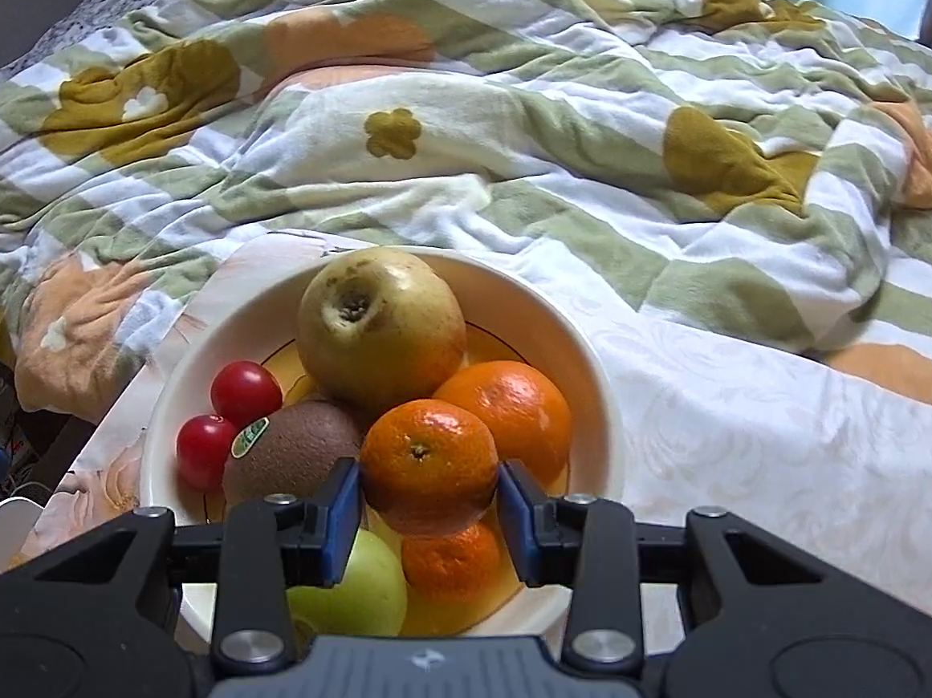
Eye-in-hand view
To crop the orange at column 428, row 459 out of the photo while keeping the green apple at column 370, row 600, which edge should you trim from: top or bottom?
Top.
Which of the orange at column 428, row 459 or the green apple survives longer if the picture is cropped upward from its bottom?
The orange.
